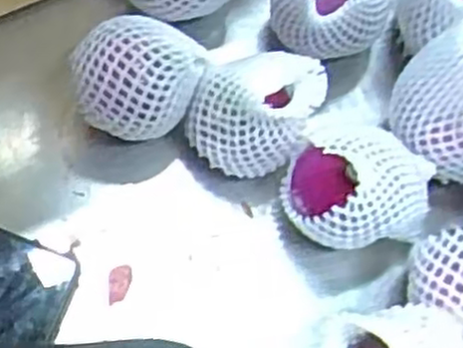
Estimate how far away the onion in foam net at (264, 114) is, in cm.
50.7
